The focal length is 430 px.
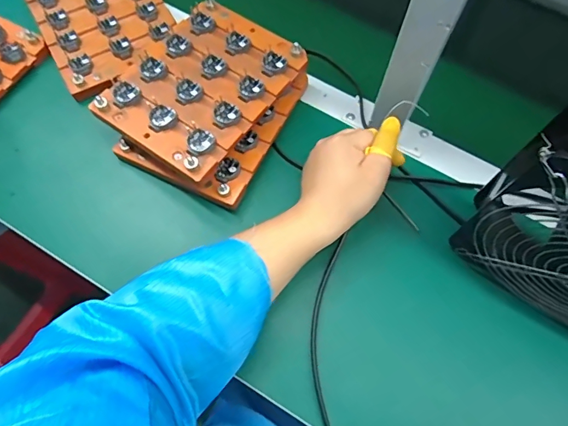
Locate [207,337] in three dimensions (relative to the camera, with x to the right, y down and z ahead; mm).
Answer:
(-62, 100, 347)

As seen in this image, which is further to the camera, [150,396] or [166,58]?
[166,58]

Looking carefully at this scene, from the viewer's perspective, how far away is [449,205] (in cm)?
46.1

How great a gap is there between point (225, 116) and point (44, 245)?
22.6cm

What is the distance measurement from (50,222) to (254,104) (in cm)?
24.6

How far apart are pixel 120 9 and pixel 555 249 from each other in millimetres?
541

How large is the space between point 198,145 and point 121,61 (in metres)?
0.180

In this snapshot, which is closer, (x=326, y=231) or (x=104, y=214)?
(x=326, y=231)

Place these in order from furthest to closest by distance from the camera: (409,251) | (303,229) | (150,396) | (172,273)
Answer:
(409,251) > (303,229) > (172,273) > (150,396)

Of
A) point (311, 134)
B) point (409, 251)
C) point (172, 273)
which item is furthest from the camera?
point (311, 134)

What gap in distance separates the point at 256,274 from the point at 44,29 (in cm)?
41.4

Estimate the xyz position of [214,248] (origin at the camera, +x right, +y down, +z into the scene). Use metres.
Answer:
(-0.062, 0.032, 0.385)

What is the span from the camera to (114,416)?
0.246m

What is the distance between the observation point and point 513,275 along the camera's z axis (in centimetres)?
40.1

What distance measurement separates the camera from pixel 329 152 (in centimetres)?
40.6

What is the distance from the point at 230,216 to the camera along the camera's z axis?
460 mm

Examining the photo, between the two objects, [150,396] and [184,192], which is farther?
[184,192]

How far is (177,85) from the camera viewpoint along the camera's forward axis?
1.469ft

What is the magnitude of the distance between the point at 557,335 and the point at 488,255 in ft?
0.367

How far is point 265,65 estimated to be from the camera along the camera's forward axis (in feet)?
1.501

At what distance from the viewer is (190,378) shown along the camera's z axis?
355mm

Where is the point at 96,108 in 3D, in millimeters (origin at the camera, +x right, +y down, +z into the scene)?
(-190, -106, 438)

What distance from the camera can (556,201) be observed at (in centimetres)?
28.9
